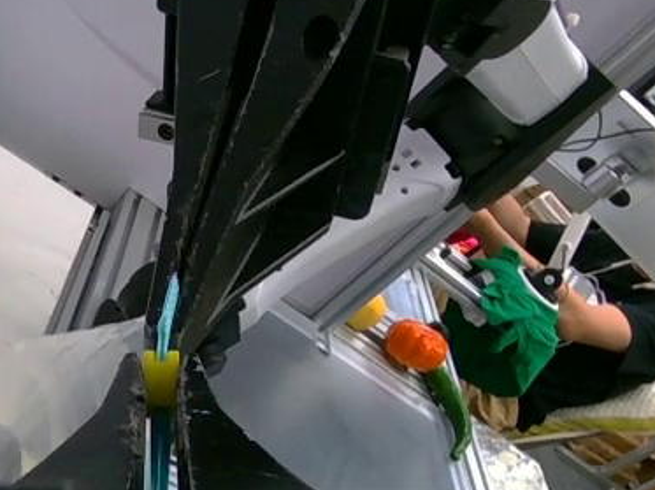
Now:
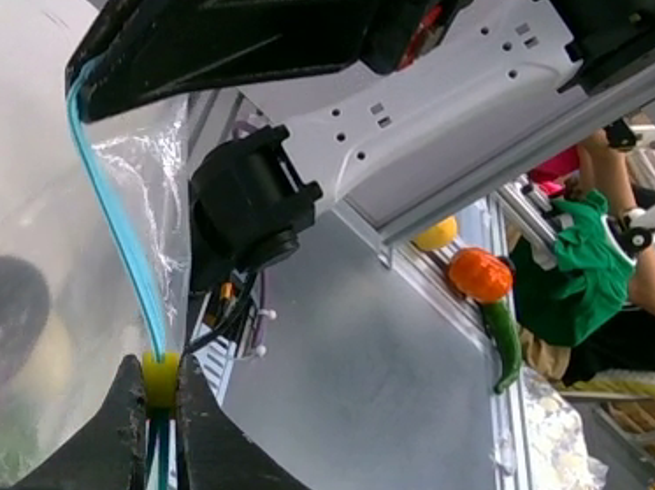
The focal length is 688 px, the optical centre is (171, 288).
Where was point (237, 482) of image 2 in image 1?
on the gripper
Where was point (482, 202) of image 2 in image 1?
[406, 274]
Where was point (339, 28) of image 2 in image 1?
moved
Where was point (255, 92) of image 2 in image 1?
hidden
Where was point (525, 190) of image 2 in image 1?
[444, 254]
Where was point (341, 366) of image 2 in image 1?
[297, 461]
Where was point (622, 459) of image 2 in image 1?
out of view
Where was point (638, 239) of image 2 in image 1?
[549, 279]
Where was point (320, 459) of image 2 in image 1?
out of view
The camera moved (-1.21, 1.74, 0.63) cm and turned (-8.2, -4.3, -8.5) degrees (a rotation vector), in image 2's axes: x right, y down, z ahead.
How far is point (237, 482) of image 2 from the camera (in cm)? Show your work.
Same point in image 1: it moves with the camera, so can't triangulate
Depth ≈ 8.2 cm
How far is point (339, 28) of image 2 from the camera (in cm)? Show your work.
Same point in image 1: it moved, so can't triangulate
Depth ≈ 18.5 cm
